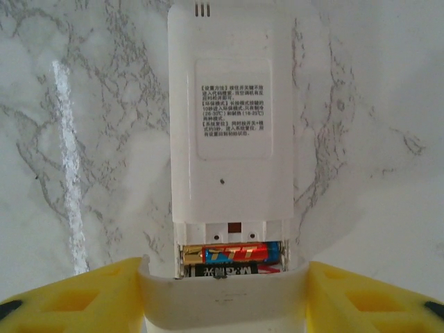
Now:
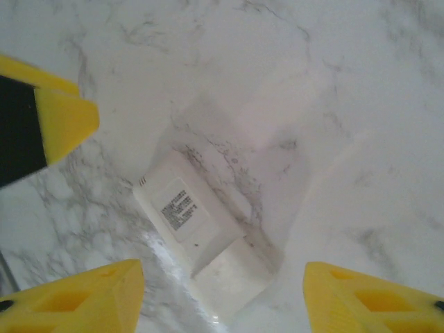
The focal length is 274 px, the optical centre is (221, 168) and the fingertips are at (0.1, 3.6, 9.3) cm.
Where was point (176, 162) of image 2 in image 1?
[277, 32]
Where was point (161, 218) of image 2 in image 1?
[194, 98]
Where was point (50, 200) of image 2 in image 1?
out of view
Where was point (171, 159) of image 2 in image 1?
[276, 18]
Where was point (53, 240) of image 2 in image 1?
out of view
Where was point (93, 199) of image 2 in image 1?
out of view
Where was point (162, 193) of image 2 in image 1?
[224, 60]
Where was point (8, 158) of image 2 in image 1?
out of view
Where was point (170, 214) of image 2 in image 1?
[213, 104]
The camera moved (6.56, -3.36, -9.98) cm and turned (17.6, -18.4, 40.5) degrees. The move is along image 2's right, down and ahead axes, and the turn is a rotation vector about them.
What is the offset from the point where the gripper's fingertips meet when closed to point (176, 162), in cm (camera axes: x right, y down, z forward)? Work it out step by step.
In image 1: (277, 32)
Lens distortion: small
With the camera's turn undone = (277, 32) rotated by (-17.6, 18.4, -40.5) degrees = (285, 83)
Shift in x = 285 - 176 = 109 px
Pixels from centre = 285 - 221 = 64 px
Depth = (focal length * move right - pixels from centre * move ahead) / shift = (274 * 6.56 - 64 * (-9.98)) / 109 = (1797.44 - (-638.72)) / 109 = 2436.16 / 109 = 22.4 cm
Right of the camera = (x - centre x) * depth / focal length = (176 - 221) * 22.4 / 274 = -3.7 cm
Down from the camera = (y - centre y) * depth / focal length = (162 - 168) * 22.4 / 274 = -0.5 cm
From the fingertips = (right, down, depth) - fingertips = (-3.7, -0.5, 22.4) - (0.1, 3.6, 9.3) = (-3.8, -4.1, 13.1) cm
Is that point where the fingertips would close? no
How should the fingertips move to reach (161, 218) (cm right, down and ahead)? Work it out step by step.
In image 1: (194, 98)
Lens distortion: small
With the camera's turn undone = (194, 98) rotated by (-17.6, 18.4, -40.5) degrees = (266, 181)
Shift in x = 266 - 161 = 105 px
Pixels from centre = 266 - 221 = 45 px
Depth = (focal length * move right - pixels from centre * move ahead) / shift = (274 * 6.56 - 45 * (-9.98)) / 105 = (1797.44 - (-449.1)) / 105 = 2246.54 / 105 = 21.4 cm
Right of the camera = (x - centre x) * depth / focal length = (161 - 221) * 21.4 / 274 = -4.7 cm
Down from the camera = (y - centre y) * depth / focal length = (218 - 168) * 21.4 / 274 = 3.9 cm
From the fingertips = (right, down, depth) - fingertips = (-4.7, 3.9, 21.4) - (0.1, 3.6, 9.3) = (-4.8, 0.3, 12.1) cm
Is that point where the fingertips would close? no
